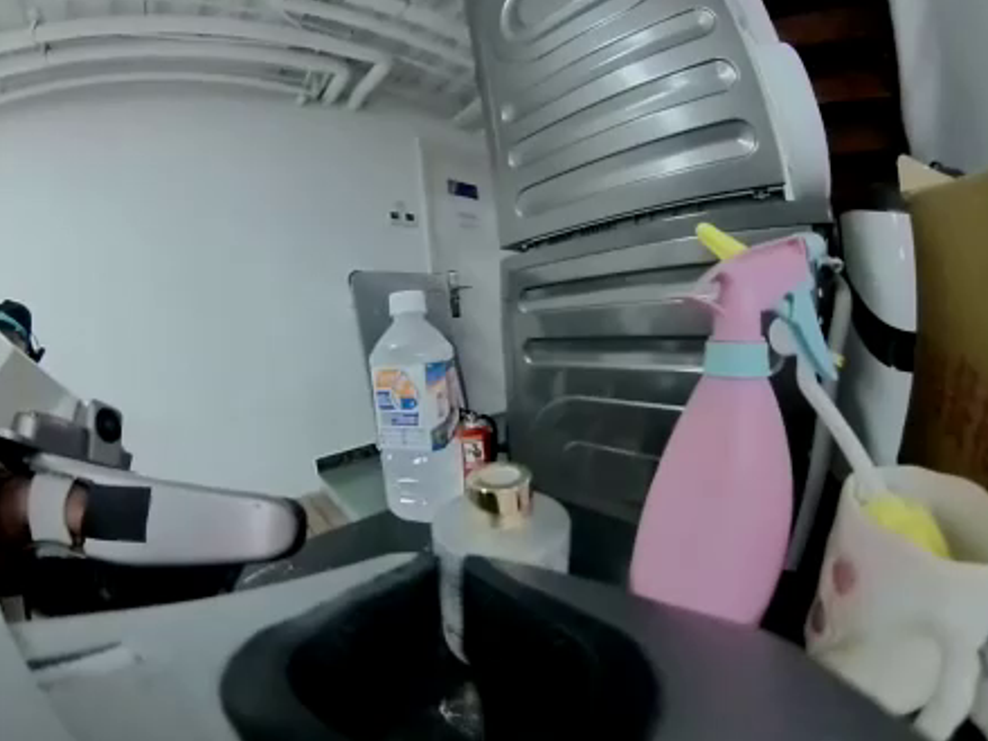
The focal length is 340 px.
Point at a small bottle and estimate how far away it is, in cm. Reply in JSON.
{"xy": [412, 359], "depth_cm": 26.4}
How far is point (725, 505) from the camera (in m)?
0.129
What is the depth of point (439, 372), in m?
0.273
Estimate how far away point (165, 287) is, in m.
1.314
